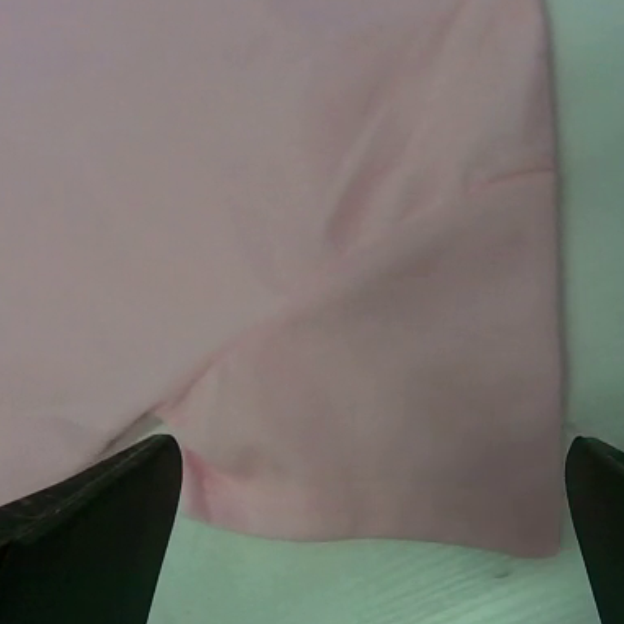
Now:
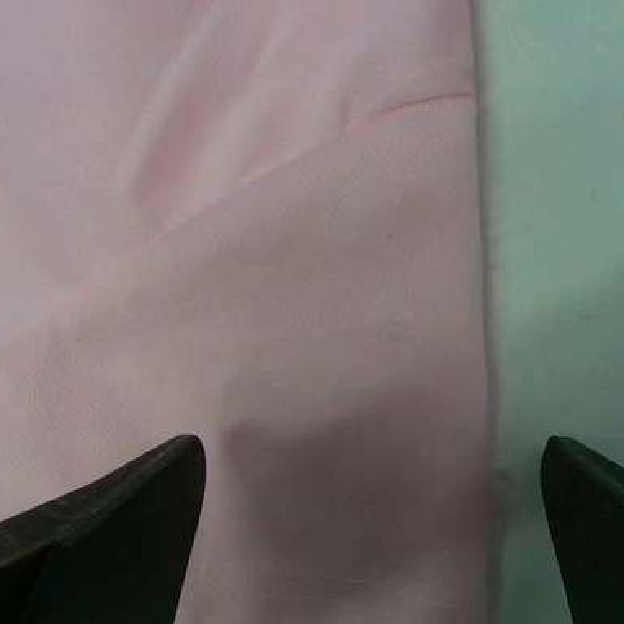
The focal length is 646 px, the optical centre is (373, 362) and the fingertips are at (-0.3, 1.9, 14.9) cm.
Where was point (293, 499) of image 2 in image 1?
[422, 442]
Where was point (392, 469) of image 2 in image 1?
[493, 423]
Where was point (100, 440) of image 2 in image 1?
[297, 399]
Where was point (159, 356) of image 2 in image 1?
[336, 344]
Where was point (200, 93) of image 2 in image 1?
[371, 165]
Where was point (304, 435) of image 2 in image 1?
[430, 399]
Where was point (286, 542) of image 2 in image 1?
[414, 475]
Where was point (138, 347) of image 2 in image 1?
[322, 337]
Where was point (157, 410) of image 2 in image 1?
[333, 381]
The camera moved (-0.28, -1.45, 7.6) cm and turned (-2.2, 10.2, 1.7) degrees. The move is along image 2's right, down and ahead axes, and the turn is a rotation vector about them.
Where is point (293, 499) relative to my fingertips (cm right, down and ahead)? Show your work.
Match in image 1: (422, 442)
Lens distortion: small
With the camera's turn undone = (422, 442) rotated by (2.2, -10.2, -1.7) degrees = (309, 417)
Parallax in y = 417 - 499 = -82 px
Pixels from centre = 417 - 362 = 55 px
Depth = (focal length * move down - pixels from centre * move ahead) / parallax = (646 * (-1.45) - 55 * 7.6) / (-82) = (-936.7 - 418) / (-82) = -1354.7 / (-82) = 16.5 cm
Right of the camera = (x - centre x) * depth / focal length = (293 - 373) * 16.5 / 646 = -2.0 cm
Down from the camera = (y - centre y) * depth / focal length = (499 - 362) * 16.5 / 646 = 3.5 cm
From the fingertips = (right, down, depth) - fingertips = (-2.0, 3.5, 16.5) - (-0.3, 1.9, 14.9) = (-1.7, 1.6, 1.6) cm
Would the fingertips close on that exact spot? no
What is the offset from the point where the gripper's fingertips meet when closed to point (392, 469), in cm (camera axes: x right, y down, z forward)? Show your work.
Match in image 1: (493, 423)
Lens distortion: small
With the camera's turn undone = (493, 423) rotated by (2.2, -10.2, -1.7) degrees = (378, 395)
Parallax in y = 395 - 469 = -74 px
Pixels from centre = 395 - 362 = 33 px
Depth = (focal length * move down - pixels from centre * move ahead) / parallax = (646 * (-1.45) - 33 * 7.6) / (-74) = (-936.7 - 250.8) / (-74) = -1187.5 / (-74) = 16.0 cm
Right of the camera = (x - centre x) * depth / focal length = (392 - 373) * 16.0 / 646 = 0.5 cm
Down from the camera = (y - centre y) * depth / focal length = (469 - 362) * 16.0 / 646 = 2.7 cm
From the fingertips = (right, down, depth) - fingertips = (0.5, 2.7, 16.0) - (-0.3, 1.9, 14.9) = (0.8, 0.8, 1.1) cm
Would the fingertips close on that exact spot? maybe
